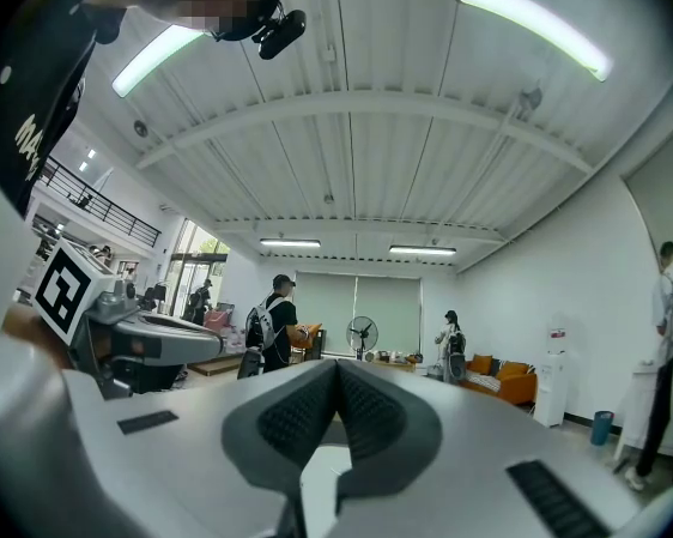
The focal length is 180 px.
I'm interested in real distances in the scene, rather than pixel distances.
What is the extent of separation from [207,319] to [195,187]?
3.059 metres

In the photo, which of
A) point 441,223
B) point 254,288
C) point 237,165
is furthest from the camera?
point 254,288

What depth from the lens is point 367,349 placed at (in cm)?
357.6

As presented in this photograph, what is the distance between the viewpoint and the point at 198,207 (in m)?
2.751

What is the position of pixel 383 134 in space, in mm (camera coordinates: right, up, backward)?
(433, 1257, -1436)

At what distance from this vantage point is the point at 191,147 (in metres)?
1.558

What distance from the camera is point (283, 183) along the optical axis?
2218 mm

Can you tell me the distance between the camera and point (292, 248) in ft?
14.528

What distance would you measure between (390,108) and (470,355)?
15.252 feet

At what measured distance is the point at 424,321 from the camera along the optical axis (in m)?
4.051

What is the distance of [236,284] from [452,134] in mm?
5702

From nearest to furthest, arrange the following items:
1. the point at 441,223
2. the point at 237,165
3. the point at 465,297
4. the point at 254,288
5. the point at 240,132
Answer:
the point at 240,132, the point at 237,165, the point at 441,223, the point at 465,297, the point at 254,288

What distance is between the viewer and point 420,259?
4240 millimetres

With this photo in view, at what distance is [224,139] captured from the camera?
1523mm

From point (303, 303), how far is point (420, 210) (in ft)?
11.553

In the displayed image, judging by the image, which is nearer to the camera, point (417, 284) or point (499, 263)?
point (499, 263)

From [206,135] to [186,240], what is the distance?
6.996 meters

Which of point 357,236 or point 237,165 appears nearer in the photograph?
point 237,165

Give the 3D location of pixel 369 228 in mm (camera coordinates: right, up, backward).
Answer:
(525, 654, -2820)

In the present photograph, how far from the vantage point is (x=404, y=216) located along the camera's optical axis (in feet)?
8.666

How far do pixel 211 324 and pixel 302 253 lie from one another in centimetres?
284.0

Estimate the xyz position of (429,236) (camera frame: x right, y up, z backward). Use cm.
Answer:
(151.6, 53.6, -273.1)

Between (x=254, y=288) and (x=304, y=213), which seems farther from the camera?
(x=254, y=288)
